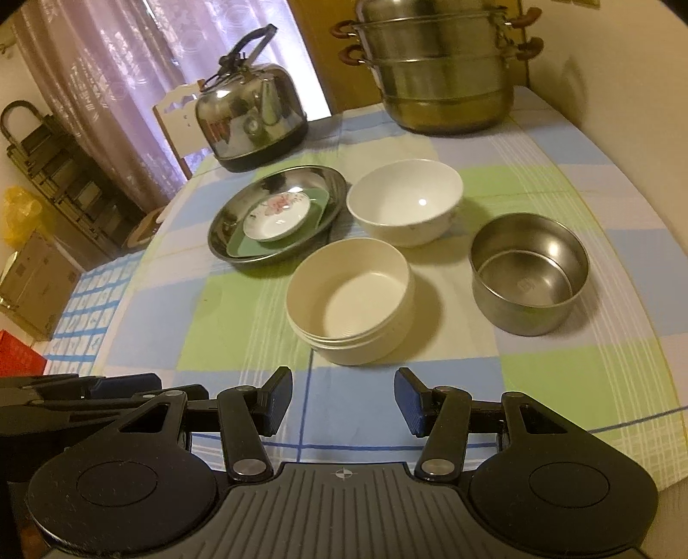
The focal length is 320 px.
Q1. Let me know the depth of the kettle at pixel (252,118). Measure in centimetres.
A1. 53.3

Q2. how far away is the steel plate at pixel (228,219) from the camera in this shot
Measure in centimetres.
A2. 46.8

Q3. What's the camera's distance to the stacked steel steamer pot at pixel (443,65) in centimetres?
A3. 37.2

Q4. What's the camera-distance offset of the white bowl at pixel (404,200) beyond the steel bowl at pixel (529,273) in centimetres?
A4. 7.6

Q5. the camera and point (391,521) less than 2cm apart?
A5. no

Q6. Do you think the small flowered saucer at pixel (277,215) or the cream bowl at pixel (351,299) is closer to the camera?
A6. cream bowl

